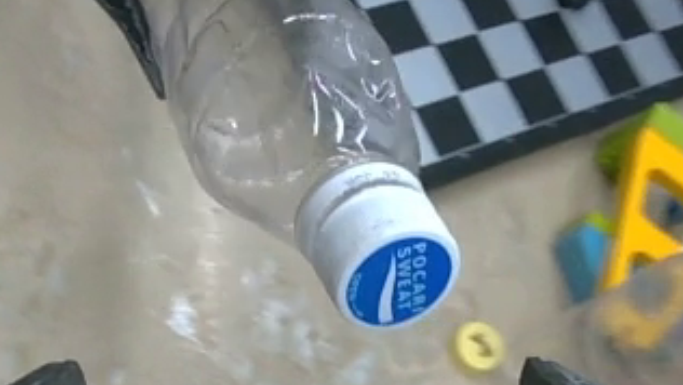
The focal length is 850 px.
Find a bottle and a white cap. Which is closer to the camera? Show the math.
Bottle: at (279, 76), depth ≈ 20.7 cm
White cap: at (375, 239), depth ≈ 17.7 cm
Depths: 17.7 < 20.7
Answer: white cap
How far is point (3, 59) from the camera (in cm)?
46.8
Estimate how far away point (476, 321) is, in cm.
50.7
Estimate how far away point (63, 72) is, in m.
0.476
